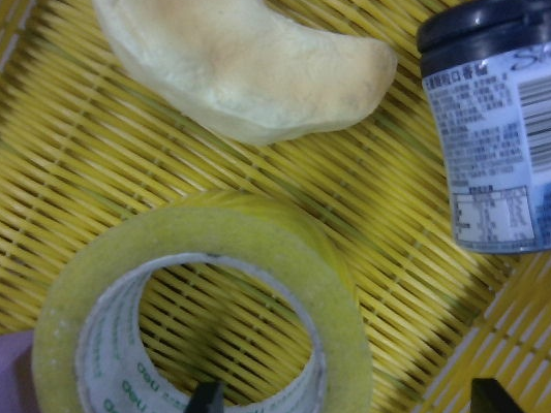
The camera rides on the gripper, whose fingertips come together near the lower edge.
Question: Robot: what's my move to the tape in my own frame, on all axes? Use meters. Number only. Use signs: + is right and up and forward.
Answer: (-0.081, -0.002, 0.002)

